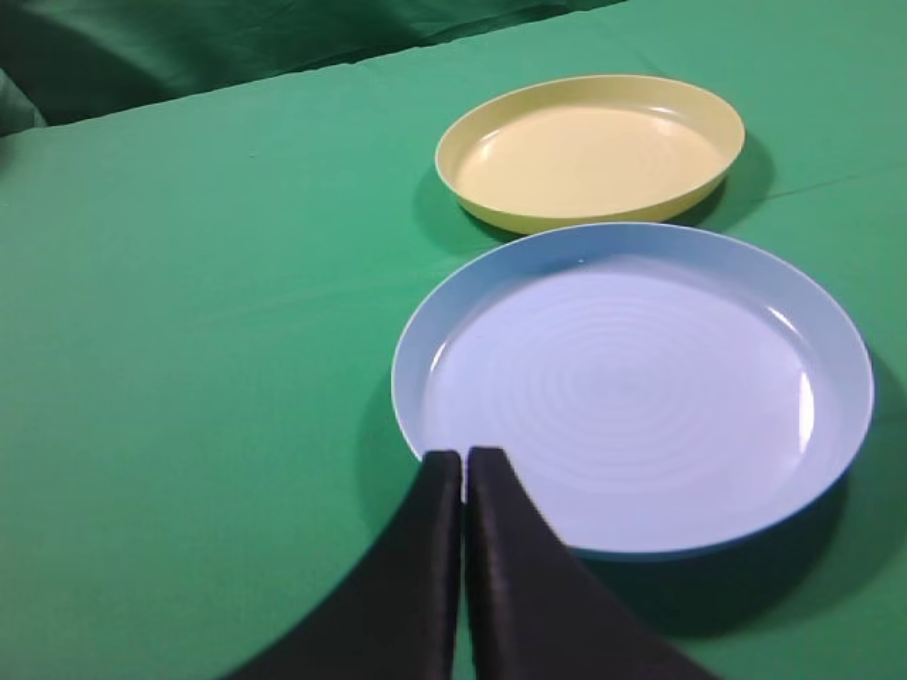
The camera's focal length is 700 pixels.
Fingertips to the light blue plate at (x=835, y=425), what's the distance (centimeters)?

21.0

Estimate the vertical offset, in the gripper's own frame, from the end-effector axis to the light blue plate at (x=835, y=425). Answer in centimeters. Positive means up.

-6.4

